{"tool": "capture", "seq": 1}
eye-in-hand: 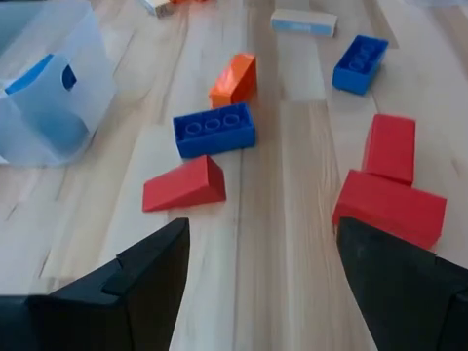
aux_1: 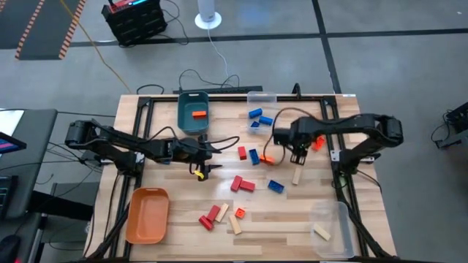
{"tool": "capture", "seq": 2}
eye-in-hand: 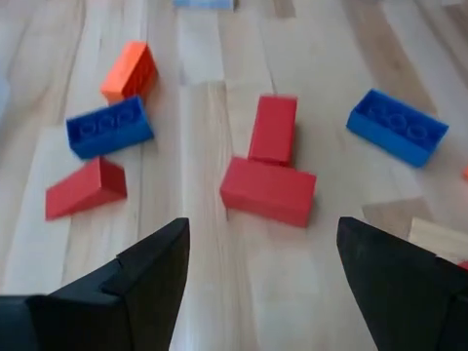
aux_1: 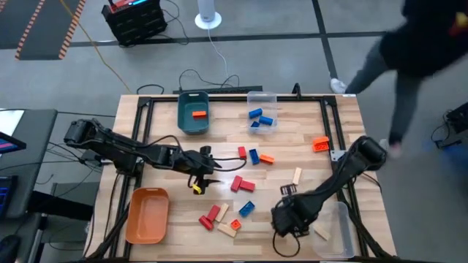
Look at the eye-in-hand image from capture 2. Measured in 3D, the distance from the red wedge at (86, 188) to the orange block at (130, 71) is 4 inches.
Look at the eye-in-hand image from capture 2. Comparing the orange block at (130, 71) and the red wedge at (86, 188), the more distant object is the orange block.
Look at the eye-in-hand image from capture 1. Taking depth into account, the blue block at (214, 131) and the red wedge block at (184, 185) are 2 inches apart.
